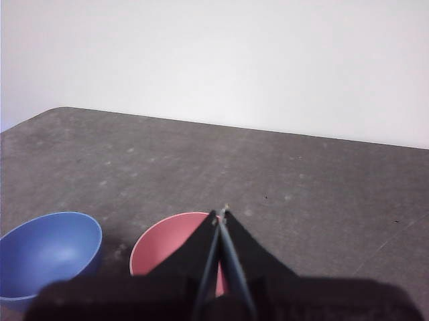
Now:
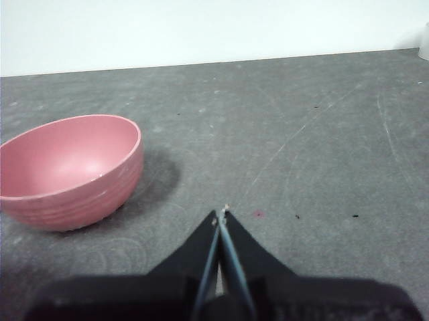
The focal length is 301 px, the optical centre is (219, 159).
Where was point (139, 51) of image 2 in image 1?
[235, 114]
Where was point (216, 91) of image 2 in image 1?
[301, 175]
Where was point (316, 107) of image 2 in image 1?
[397, 221]
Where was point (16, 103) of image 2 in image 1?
[132, 150]
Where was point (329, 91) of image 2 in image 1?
[412, 202]
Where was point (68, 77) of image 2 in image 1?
[172, 126]
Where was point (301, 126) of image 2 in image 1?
[380, 244]
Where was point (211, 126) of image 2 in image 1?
[295, 220]
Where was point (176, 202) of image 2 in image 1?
hidden
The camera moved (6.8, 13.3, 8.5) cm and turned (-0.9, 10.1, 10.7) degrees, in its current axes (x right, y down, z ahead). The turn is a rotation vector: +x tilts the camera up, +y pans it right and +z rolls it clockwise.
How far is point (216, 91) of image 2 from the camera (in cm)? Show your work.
In image 1: (301, 175)
Lens distortion: small
Without the rotation = (301, 175) rotated by (0.9, -10.1, -10.7) degrees = (247, 160)
Parallax in y = 160 - 91 = 69 px
Pixels from centre = 160 - 159 = 1 px
Depth = (focal length * move down - pixels from centre * move ahead) / parallax = (301 * 13.3 - 1 * 8.5) / 69 = (4003.3 - 8.5) / 69 = 3994.8 / 69 = 57.9 cm
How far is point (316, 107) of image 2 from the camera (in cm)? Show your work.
In image 1: (397, 221)
Lens distortion: small
Without the rotation = (397, 221) rotated by (0.9, -10.1, -10.7) degrees = (338, 185)
Parallax in y = 185 - 107 = 78 px
Pixels from centre = 185 - 159 = 26 px
Depth = (focal length * move down - pixels from centre * move ahead) / parallax = (301 * 13.3 - 26 * 8.5) / 78 = (4003.3 - 221) / 78 = 3782.3 / 78 = 48.5 cm
